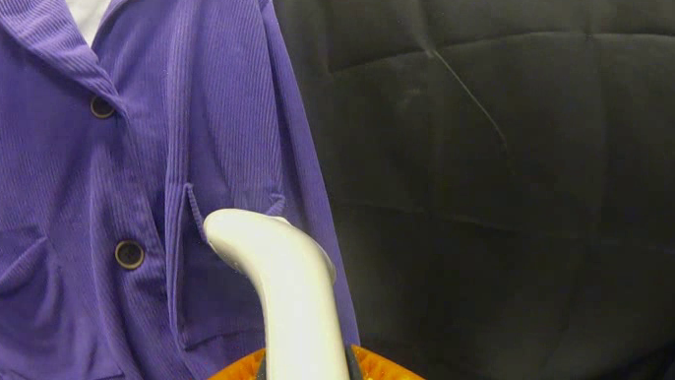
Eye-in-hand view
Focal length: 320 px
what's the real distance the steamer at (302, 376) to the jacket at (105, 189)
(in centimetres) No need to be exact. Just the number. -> 17
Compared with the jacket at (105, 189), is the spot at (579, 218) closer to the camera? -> No.
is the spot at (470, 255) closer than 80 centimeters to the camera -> Yes.
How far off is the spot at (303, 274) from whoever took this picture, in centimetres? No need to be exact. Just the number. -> 14
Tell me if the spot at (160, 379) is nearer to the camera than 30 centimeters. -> Yes.
